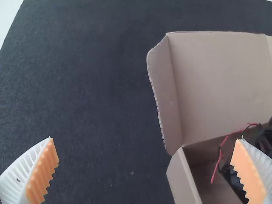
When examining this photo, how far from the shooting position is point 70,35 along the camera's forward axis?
49.8 centimetres

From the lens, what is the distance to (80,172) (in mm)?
317

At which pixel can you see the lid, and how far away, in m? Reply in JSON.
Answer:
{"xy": [212, 85], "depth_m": 0.267}

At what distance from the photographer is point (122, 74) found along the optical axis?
1.429 ft

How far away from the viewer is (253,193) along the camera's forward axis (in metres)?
0.09

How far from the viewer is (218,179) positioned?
32.6 cm

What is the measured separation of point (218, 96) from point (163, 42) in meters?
0.10

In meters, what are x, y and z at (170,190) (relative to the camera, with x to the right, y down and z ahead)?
(0.034, 0.119, 0.314)

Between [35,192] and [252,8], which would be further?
[252,8]

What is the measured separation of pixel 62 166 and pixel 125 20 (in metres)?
0.39

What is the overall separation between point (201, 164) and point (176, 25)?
357 mm

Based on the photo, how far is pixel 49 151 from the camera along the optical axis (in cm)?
10.7

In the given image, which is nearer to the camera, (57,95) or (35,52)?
(57,95)

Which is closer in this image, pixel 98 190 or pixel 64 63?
pixel 98 190

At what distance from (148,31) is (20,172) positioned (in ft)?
1.59

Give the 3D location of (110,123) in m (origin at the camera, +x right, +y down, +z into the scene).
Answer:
(-0.058, 0.028, 0.371)

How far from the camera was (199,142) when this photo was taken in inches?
10.29

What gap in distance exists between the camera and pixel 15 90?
15.47 inches
